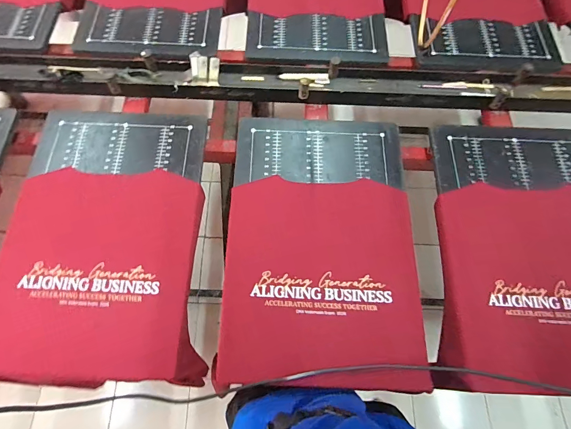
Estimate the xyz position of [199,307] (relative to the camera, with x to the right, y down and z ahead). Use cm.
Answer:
(-40.2, 43.0, 151.4)

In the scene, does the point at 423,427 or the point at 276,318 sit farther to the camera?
the point at 423,427

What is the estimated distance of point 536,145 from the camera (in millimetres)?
846

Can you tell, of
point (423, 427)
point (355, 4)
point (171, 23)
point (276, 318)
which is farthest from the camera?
point (423, 427)

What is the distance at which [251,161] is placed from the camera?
0.796 metres

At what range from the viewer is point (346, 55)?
36.90 inches

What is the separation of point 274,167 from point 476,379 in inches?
23.22

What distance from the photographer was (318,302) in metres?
0.686

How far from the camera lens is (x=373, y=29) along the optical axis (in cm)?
102.1

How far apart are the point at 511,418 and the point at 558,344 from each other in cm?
100.0

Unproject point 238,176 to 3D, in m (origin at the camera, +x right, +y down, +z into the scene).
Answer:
(-0.111, -0.089, 0.775)

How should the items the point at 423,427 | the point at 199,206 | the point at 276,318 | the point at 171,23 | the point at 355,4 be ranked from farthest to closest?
the point at 423,427, the point at 355,4, the point at 171,23, the point at 199,206, the point at 276,318

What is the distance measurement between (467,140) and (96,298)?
93.8cm

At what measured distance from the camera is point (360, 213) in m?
0.758

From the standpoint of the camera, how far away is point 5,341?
0.649 metres

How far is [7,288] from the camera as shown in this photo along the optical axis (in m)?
0.661

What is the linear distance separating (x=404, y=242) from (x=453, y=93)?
443 mm

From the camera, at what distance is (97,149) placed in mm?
794

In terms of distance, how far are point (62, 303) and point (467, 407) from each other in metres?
1.653

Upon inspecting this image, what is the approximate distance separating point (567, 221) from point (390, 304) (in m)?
0.457

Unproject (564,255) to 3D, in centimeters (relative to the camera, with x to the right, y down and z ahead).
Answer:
(61.4, 9.0, 76.2)

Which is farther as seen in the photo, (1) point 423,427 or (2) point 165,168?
(1) point 423,427
